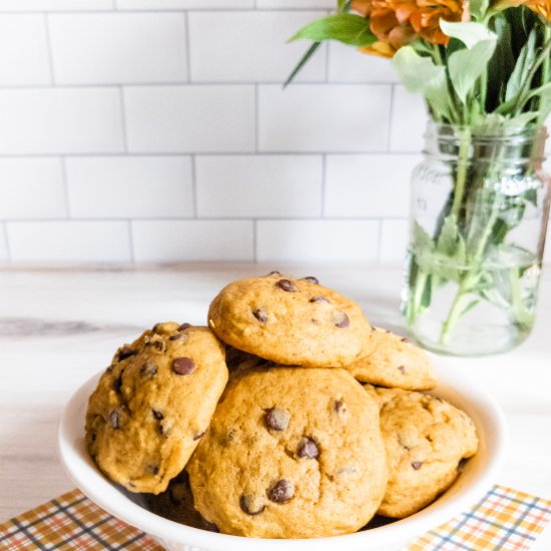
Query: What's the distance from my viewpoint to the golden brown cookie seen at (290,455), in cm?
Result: about 39.8 cm
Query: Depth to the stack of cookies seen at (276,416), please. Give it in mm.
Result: about 401 mm
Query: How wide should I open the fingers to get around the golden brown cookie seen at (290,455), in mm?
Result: about 70 mm
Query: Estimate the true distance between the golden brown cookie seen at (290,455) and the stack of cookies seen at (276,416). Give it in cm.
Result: about 1.7 cm
